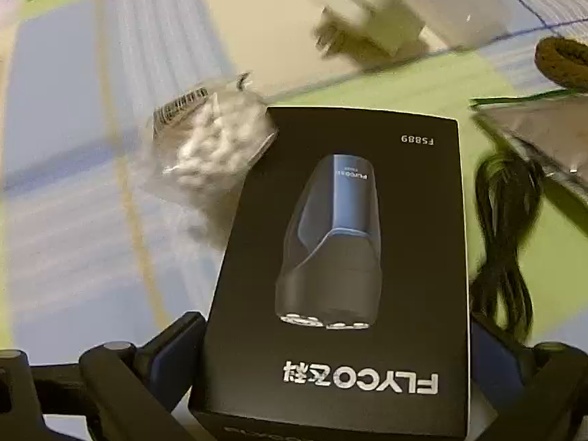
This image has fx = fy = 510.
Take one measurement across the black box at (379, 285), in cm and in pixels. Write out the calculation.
True span ≈ 7.2 cm
Opposite edges: (220, 275), (466, 292)
Apparent span = √((466 - 220)² + (292 - 275)²) = 247 px
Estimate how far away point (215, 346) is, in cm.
13.2
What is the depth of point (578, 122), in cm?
22.4
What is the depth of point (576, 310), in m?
0.20
